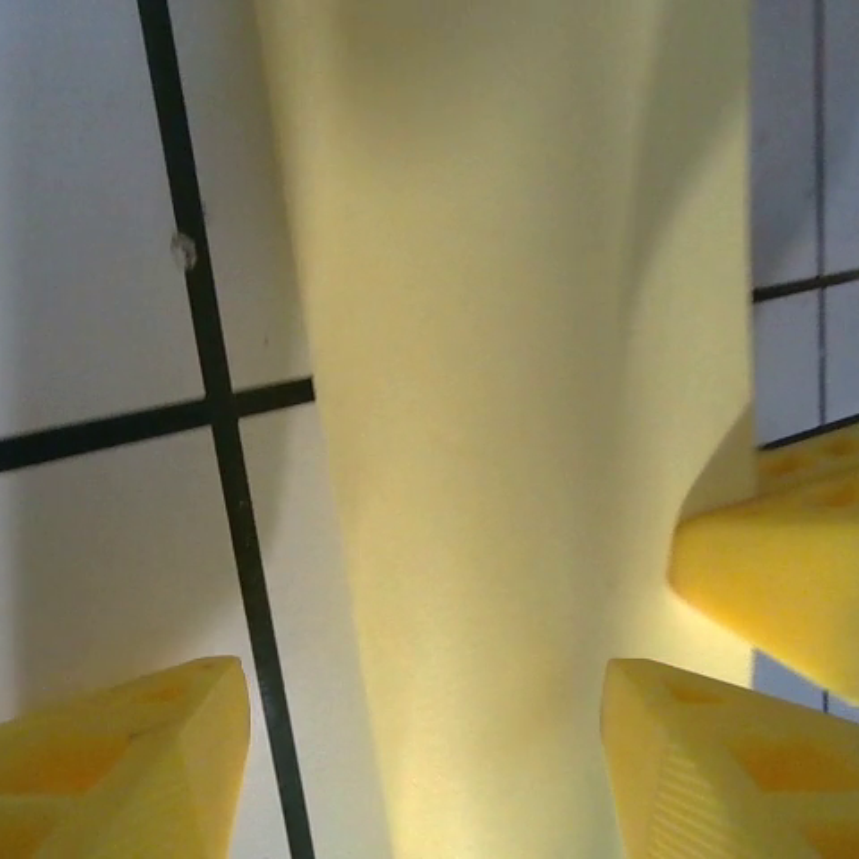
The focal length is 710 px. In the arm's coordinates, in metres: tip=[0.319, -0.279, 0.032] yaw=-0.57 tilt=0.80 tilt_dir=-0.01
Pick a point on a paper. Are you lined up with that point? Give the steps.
Paper: pixel (505, 358)
Where the gripper would land if lowered straight down: (328, 645)
Offset right in the image ≈ 0.026 m
Offset up in the image ≈ 0.044 m
Image right, in the arm's axes = (cos(yaw), sin(yaw)) = (cos(-0.57), sin(-0.57)) = (0.842, -0.540)
Image up, in the arm's axes = (-sin(yaw), cos(yaw)) = (0.540, 0.842)
Move = offset right × image right + offset up × image up = 0.026 × (0.842, -0.540) + 0.044 × (0.540, 0.842) = (0.046, 0.023) m
Target = tip + move = (0.319, -0.279) + (0.046, 0.023) = (0.365, -0.256) m
Distance to move = √(0.046² + 0.023²) = 0.051 m
Lined up (within 0.02 m)? 0.051 ≥ 0.02, so no
